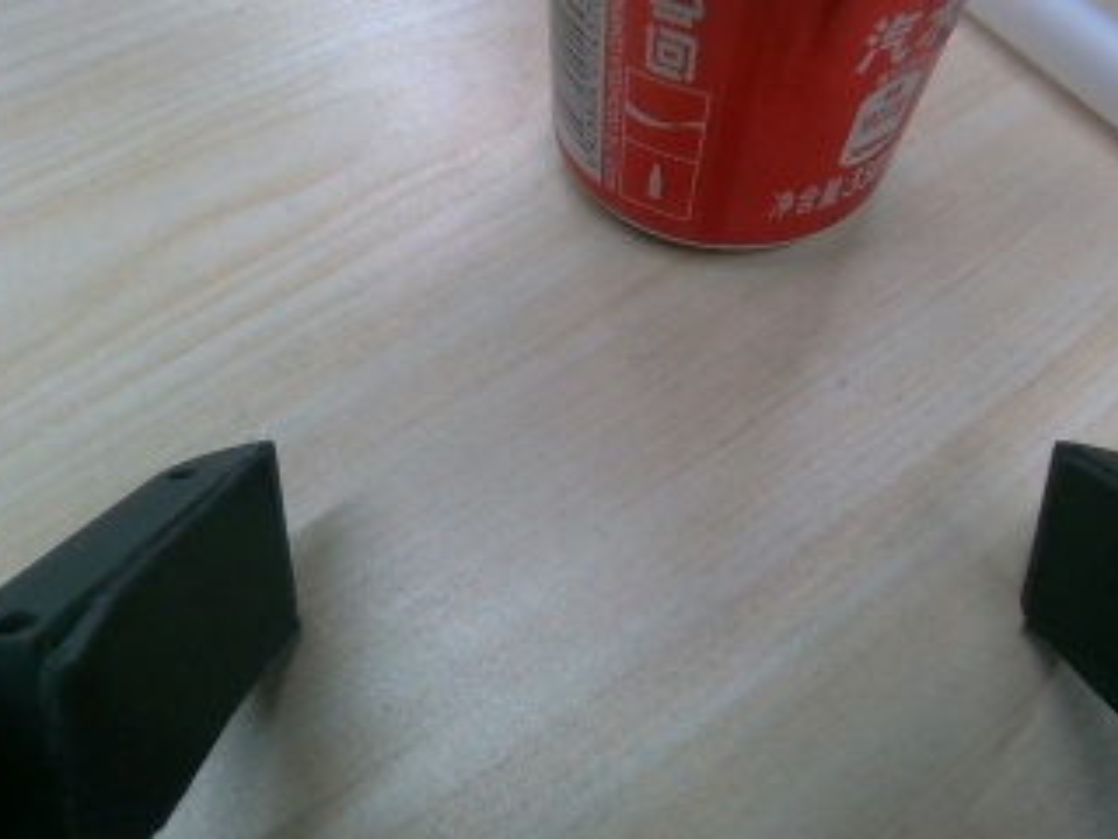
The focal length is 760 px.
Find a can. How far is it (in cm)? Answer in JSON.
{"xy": [735, 103], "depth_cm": 9.8}
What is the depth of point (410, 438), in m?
0.109
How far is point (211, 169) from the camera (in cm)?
13.2
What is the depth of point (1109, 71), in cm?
13.7
